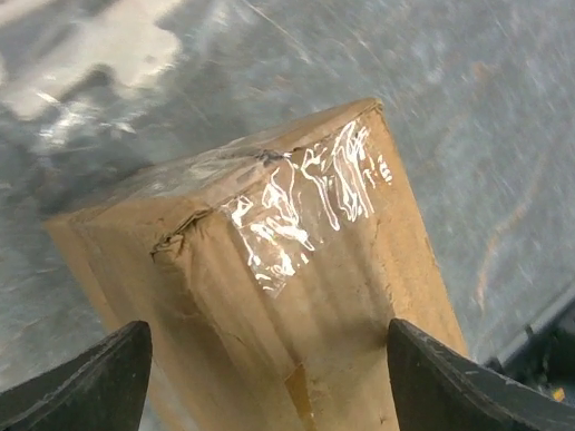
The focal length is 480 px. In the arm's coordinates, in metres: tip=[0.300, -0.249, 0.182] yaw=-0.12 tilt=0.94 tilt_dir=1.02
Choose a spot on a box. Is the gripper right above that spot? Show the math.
Box: pixel (253, 247)
Spot straight below the gripper: (266, 328)
Gap right in the image ~ -0.017 m
Gap up in the image ~ 0.025 m
Image right, in the arm's axes = (cos(yaw), sin(yaw)) = (cos(-0.12), sin(-0.12)) = (0.993, -0.120)
Image up, in the arm's axes = (-sin(yaw), cos(yaw)) = (0.120, 0.993)
Move = gap right * image right + gap up * image up = -0.017 * (0.993, -0.120) + 0.025 * (0.120, 0.993) = (-0.014, 0.027) m
Goal = tip + move = (0.300, -0.249) + (-0.014, 0.027) = (0.286, -0.222) m
Distance to move = sqrt((-0.014)**2 + 0.027**2) = 0.030 m
Lined up (within 0.02 m)? 0.030 >= 0.02, so no
